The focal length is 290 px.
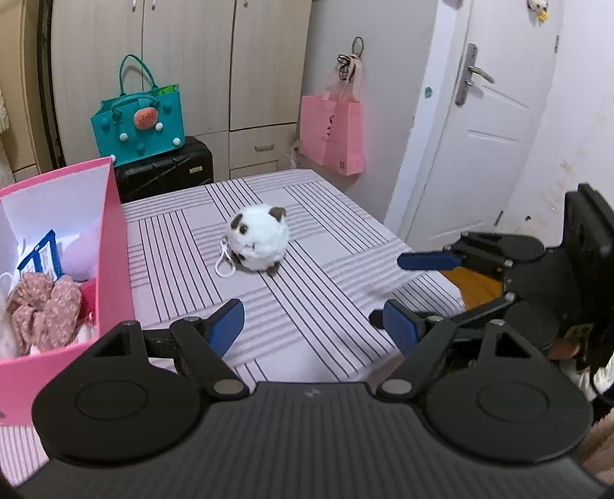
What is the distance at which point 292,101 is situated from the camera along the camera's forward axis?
1.21 metres

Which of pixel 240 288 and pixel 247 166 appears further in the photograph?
pixel 247 166

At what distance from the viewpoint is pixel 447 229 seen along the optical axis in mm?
1193

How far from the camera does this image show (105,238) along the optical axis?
19.9cm

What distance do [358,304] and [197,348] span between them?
0.26 metres

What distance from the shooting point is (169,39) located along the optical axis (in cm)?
74.1

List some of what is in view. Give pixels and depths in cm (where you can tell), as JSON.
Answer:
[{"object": "pink paper bag", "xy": [334, 134], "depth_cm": 98.0}, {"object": "white door", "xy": [480, 127], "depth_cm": 88.0}, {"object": "pink box", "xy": [117, 269]}, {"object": "teal bag", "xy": [140, 123], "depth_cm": 69.8}, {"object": "striped table", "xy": [315, 292], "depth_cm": 32.1}, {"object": "floral scrunchie", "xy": [46, 307]}]

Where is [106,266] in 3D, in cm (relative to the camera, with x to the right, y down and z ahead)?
(-16.1, 2.3, 18.4)

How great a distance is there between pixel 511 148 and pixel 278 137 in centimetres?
112.2

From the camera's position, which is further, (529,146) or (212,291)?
(529,146)

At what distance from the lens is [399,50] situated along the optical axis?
705 mm

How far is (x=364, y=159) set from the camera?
976 mm

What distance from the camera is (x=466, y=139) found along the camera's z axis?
884 mm

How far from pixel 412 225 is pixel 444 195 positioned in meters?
0.17

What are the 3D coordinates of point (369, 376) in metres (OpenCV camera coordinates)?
(0.056, 0.131, 0.242)

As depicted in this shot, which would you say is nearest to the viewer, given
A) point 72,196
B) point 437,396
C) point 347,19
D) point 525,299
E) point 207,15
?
point 437,396

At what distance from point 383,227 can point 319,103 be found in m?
0.74

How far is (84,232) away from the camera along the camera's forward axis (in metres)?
0.28
